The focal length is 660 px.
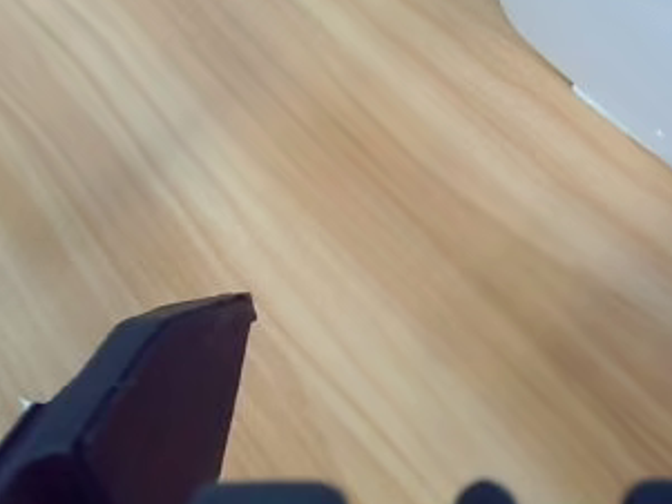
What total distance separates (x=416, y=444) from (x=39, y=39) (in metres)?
0.36

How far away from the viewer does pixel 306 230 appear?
341 mm

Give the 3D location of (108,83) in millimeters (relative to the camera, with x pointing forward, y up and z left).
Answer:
(439, 96, 129)

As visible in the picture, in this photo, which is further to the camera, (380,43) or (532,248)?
(380,43)

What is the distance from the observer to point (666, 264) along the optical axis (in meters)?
0.25

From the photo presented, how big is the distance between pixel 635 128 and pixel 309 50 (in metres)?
0.18

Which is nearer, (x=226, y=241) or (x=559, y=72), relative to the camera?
(x=559, y=72)

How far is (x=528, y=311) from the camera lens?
0.28 m

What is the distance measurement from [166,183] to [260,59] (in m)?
0.09

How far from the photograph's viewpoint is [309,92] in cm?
36.9

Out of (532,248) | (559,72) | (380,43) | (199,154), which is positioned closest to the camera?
(532,248)

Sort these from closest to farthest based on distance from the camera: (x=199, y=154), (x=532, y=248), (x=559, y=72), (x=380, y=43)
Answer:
(x=532, y=248) < (x=559, y=72) < (x=380, y=43) < (x=199, y=154)

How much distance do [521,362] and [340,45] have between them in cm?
19.7

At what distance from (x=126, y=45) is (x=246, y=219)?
6.00 inches

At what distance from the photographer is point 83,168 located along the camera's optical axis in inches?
16.76

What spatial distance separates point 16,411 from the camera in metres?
0.39

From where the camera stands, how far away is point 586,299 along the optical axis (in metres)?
0.27

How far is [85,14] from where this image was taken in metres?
0.47

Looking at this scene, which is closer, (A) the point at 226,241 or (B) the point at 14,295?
(A) the point at 226,241

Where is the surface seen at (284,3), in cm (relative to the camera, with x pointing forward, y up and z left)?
(39.7, 13.6, 2.6)

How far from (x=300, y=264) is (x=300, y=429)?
80 mm

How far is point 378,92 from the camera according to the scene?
1.142 ft

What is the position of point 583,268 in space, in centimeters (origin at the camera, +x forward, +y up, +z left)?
(26.9, -0.6, -10.4)
